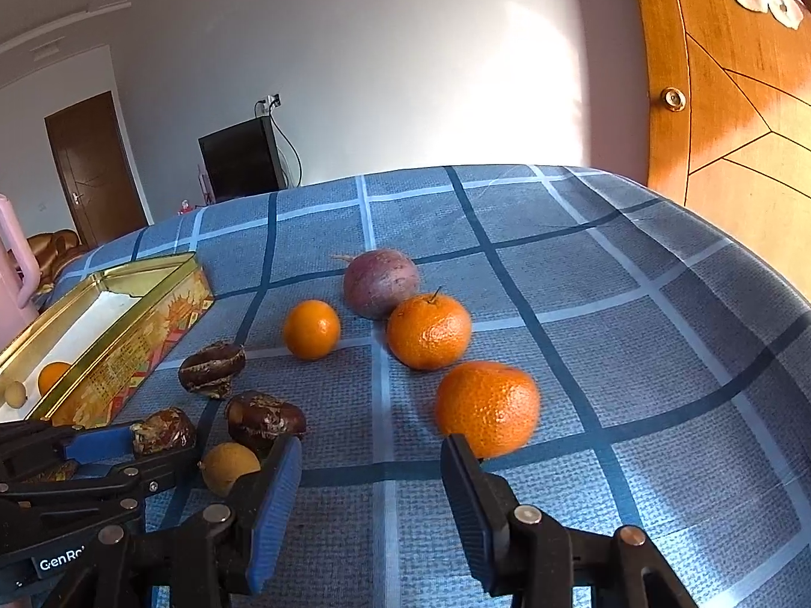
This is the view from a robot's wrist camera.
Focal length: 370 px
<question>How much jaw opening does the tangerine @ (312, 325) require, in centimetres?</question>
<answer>3.6 cm</answer>
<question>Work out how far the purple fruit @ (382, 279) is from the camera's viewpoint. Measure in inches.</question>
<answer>9.2 in</answer>
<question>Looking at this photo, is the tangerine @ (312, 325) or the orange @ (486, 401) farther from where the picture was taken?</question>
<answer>the tangerine</answer>
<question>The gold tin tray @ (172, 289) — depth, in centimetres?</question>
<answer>27.4 cm</answer>
